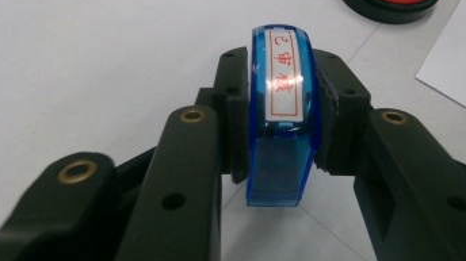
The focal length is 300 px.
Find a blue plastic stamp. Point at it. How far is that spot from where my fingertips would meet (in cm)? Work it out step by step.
Where the fingertips would meet: at (270, 88), depth ≈ 10.8 cm
Blue plastic stamp: at (283, 99), depth ≈ 9.6 cm
Ahead = object depth - fingertip depth = 9.6 - 10.8 = -1.2 cm
Right of the fingertips ≈ 0.4 cm
Down from the fingertips ≈ 0.4 cm
Total distance = √(ahead² + right² + down²) = √((-1.2)² + 0.4² + 0.4²) = 1.3 cm
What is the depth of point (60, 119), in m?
0.15
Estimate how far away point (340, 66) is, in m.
0.10
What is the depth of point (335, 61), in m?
0.11
